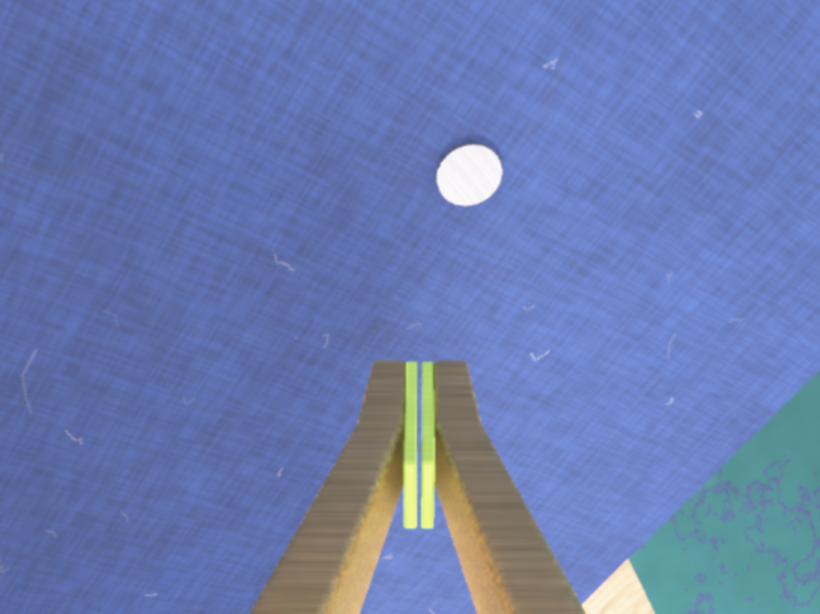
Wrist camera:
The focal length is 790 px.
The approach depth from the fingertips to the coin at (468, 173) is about 8.5 cm.
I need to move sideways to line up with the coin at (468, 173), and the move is 1.5 cm to the right.
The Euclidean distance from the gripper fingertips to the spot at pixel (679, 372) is 16.7 cm.
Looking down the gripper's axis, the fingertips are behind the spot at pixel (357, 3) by 8.1 cm.
